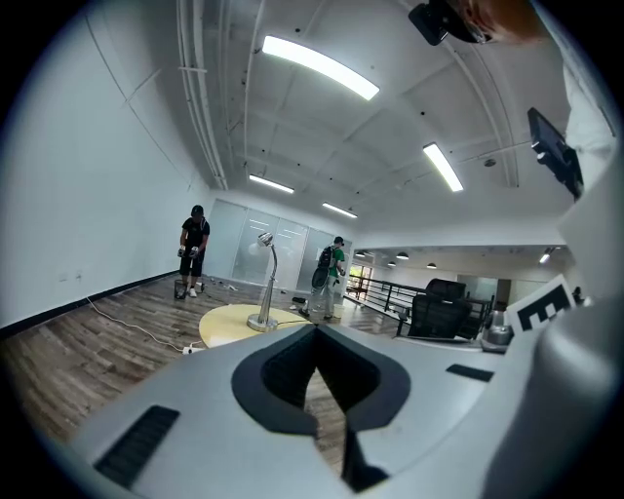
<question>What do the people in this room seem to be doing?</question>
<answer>Working with hand-held devices</answer>
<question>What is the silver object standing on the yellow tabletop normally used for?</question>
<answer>It is a desk lamp, used to light up a work area.</answer>
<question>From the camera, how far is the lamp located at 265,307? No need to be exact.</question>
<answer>Around 0.7 meters.</answer>
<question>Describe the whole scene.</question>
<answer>A wide fisheye view shows a large room with white walls, a wood-look floor and long ceiling lights, with gripper jaws in the foreground. A silver desk lamp stands on a yellow tabletop, and two people in caps stand farther back near frosted glass panels. On the right are a black office chair and a railing, and part of another person is visible at the edge.</answer>
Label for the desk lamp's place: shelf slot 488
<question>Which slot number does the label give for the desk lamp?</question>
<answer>Slot 488</answer>
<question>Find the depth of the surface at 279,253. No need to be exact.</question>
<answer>Roughly 5.1 meters from the viewpoint.</answer>
